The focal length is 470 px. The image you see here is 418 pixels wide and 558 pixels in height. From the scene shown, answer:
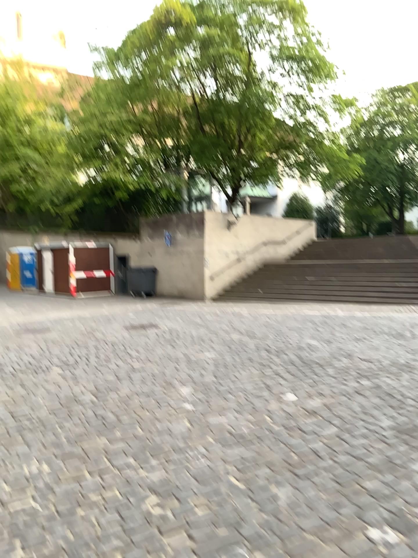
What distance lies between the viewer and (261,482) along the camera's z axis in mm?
2918

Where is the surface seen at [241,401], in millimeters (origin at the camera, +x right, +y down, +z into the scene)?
(307, 1192, 4492)

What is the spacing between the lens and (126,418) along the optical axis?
4133mm

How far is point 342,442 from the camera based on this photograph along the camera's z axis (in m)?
3.45

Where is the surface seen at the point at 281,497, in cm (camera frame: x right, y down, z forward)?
(42, 129, 274)

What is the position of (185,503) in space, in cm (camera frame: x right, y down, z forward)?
(-14, 130, 269)

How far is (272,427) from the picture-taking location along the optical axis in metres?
3.80

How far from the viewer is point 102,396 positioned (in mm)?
4781

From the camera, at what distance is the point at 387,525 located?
242 centimetres

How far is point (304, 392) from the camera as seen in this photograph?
4707mm

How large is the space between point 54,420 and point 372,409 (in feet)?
9.26

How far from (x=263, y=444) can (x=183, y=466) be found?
0.67 m

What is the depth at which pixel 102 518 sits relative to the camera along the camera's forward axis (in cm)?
257

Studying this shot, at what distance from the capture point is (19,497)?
2838 mm
